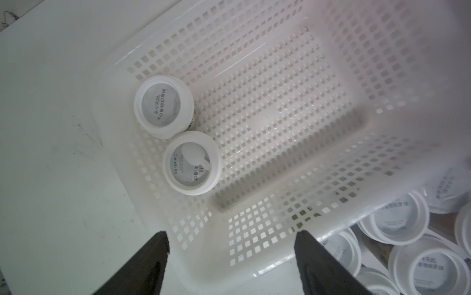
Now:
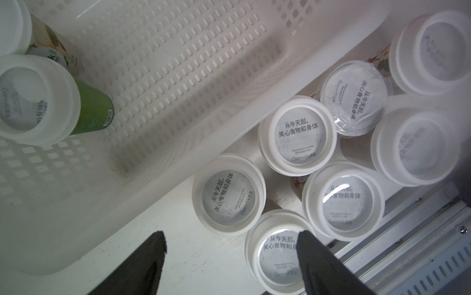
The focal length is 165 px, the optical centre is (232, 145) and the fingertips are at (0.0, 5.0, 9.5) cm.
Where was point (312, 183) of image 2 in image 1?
[401, 251]
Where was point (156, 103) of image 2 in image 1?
[253, 155]
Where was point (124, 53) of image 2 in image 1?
[232, 113]
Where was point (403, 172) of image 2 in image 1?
out of view
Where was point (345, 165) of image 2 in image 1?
[434, 242]
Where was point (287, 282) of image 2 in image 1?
out of view
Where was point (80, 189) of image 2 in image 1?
[203, 225]
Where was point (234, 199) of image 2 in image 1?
[332, 253]
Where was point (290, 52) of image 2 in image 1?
[371, 125]
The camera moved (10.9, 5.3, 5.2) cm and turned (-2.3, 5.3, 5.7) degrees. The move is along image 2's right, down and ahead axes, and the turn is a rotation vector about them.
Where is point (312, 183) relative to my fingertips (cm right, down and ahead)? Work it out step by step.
Match in image 1: (401, 251)
Lens distortion: small
With the camera's turn undone = (401, 251) rotated by (2.3, -5.3, -5.7) degrees = (377, 219)
Disparity in x = 377 - 312 = 65 px
Pixels from centre = 377 - 232 = 145 px
Depth = (focal length × move right - pixels from centre × move ahead) / disparity = (165 × 10.9 - 145 × 5.2) / 65 = (1798.5 - 754) / 65 = 1044.5 / 65 = 16.1 cm
Right of the camera ≈ 7.8 cm
Down from the camera ≈ 3.5 cm
From the fingertips = (right, down, depth) - fingertips = (7.8, 3.5, 16.1) - (0.0, 5.0, 9.5) = (7.8, -1.5, 6.6) cm
Is that point where the fingertips would close? no
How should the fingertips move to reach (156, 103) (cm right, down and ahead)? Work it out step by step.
Match in image 1: (253, 155)
Lens distortion: small
With the camera's turn undone = (253, 155) rotated by (2.3, -5.3, -5.7) degrees = (238, 147)
Disparity in x = 238 - 156 = 82 px
Pixels from centre = 238 - 232 = 6 px
Depth = (focal length × move right - pixels from centre × move ahead) / disparity = (165 × 10.9 - 6 × 5.2) / 82 = (1798.5 - 31.2) / 82 = 1767.3 / 82 = 21.6 cm
Right of the camera ≈ -10.0 cm
Down from the camera ≈ -5.1 cm
From the fingertips = (right, down, depth) - fingertips = (-10.0, -5.1, 21.6) - (0.0, 5.0, 9.5) = (-10.0, -10.1, 12.1) cm
Is that point where the fingertips would close? no
